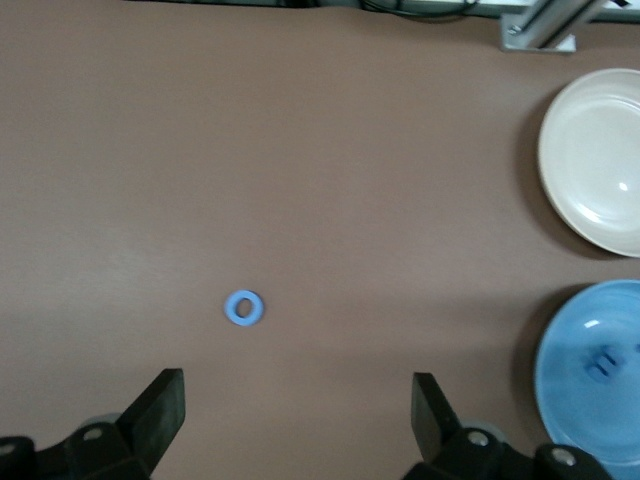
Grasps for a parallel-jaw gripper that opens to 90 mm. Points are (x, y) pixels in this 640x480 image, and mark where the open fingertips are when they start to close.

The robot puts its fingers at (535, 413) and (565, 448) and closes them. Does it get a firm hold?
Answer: No

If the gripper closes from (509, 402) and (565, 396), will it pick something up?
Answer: Yes

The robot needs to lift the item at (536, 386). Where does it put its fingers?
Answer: [[520, 395], [550, 389]]

